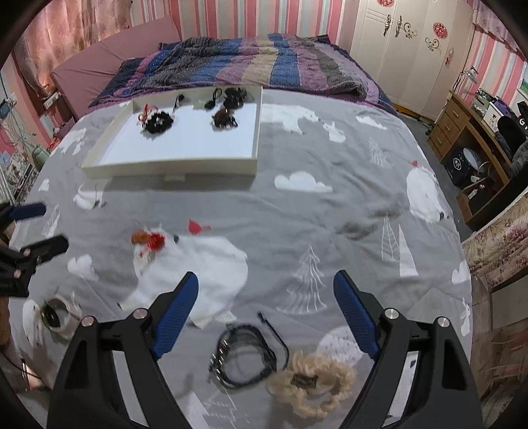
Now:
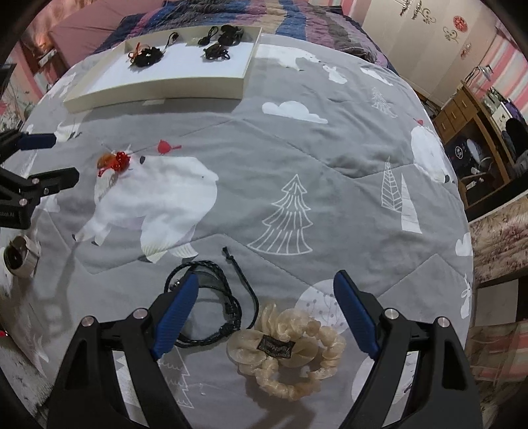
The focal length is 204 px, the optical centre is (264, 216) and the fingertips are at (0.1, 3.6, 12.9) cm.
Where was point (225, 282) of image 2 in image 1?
[262, 339]
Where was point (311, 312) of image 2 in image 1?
[329, 353]
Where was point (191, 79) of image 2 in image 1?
[209, 161]
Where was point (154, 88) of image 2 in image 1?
[173, 166]
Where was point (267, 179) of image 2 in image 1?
[286, 253]
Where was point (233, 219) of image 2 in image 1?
[263, 290]
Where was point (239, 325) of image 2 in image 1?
[275, 369]
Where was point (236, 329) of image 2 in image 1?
[273, 371]
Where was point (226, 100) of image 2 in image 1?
[242, 176]
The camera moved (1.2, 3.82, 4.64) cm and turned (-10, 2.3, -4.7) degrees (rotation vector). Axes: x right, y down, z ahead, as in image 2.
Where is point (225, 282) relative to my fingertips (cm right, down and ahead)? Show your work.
In image 1: (262, 339)
Lens distortion: large, but it mostly cancels out here
With the camera's turn undone = (262, 339) rotated by (10, -2.3, 4.7) degrees = (246, 294)
Parallax in x = 246 - 225 = 21 px
Pixels from centre = 246 - 264 = -18 px
Depth = (focal length * move right - pixels from centre * move ahead) / parallax = (204 * 1.2 - (-18) * 4.64) / 21 = (244.8 - (-83.52)) / 21 = 328.32 / 21 = 15.6 cm
Right of the camera ≈ -3.1 cm
Down from the camera ≈ 5.3 cm
From the fingertips = (right, down, depth) - fingertips = (-3.1, 5.3, 15.6) - (0.1, 3.6, 12.9) = (-3.2, 1.7, 2.7) cm
Between the fingers? no
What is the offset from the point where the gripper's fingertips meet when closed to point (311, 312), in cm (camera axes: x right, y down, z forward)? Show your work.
In image 1: (329, 353)
Lens distortion: too large to triangulate
Estimated depth ≈ 15.2 cm
Right of the camera ≈ 3.9 cm
Down from the camera ≈ 7.9 cm
From the fingertips = (right, down, depth) - fingertips = (3.9, 7.9, 15.2) - (0.1, 3.6, 12.9) = (3.8, 4.3, 2.3) cm
Between the fingers? no
